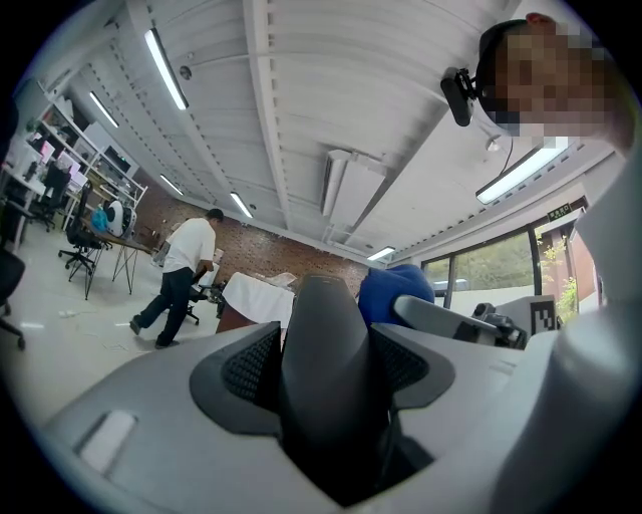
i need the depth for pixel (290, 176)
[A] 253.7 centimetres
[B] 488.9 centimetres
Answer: A
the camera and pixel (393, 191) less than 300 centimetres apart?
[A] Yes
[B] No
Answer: A
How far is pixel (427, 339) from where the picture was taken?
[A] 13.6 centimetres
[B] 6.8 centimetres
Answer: B
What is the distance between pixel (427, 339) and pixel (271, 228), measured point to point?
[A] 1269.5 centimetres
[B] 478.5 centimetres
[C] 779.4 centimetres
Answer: B
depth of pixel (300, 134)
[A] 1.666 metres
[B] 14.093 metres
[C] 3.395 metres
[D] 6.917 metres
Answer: A
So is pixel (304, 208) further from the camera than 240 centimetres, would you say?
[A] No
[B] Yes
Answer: B
